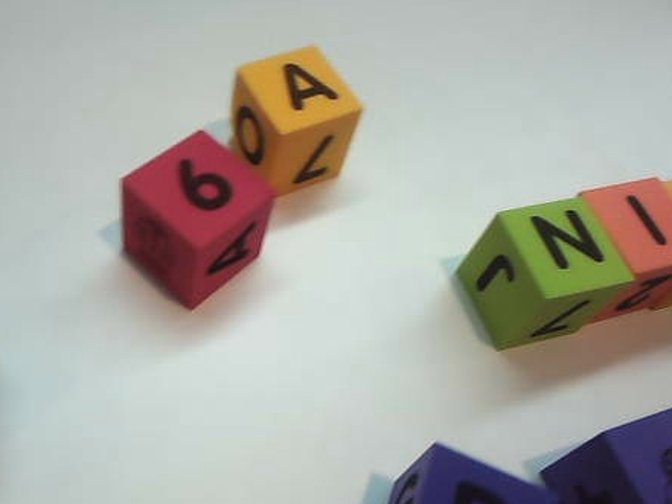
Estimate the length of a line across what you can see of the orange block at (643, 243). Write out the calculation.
Actual size: about 6.6 cm
Opposite edges: (632, 181), (655, 304)
Size in pixels = sqrt((655 - 632)^2 + (304 - 181)^2) = 125 px
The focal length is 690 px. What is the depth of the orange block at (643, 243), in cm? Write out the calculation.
Depth = focal length * actual size / size in pixels = 690 * 6.6 / 125 = 36.4 cm
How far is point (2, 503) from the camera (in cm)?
28.1
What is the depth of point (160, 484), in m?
0.29
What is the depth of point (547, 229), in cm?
33.2
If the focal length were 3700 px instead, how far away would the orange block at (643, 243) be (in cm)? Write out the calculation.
Depth = focal length * actual size / size in pixels = 3700 * 6.6 / 125 = 195.4 cm
